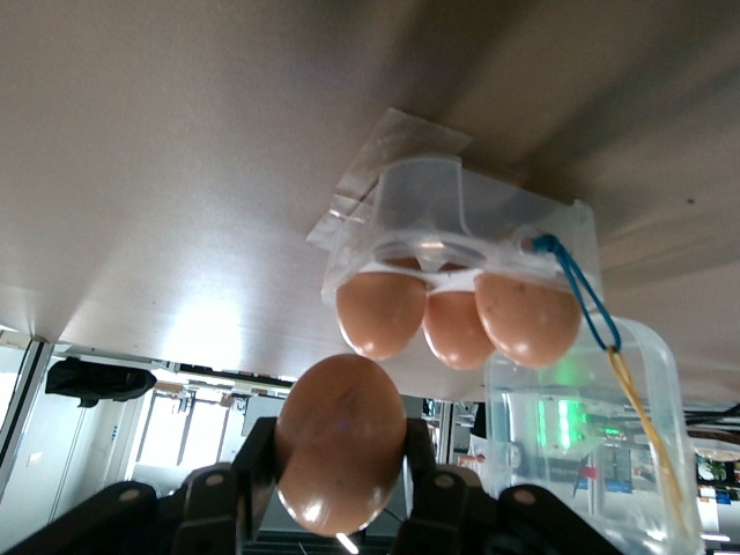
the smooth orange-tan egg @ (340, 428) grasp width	41 mm
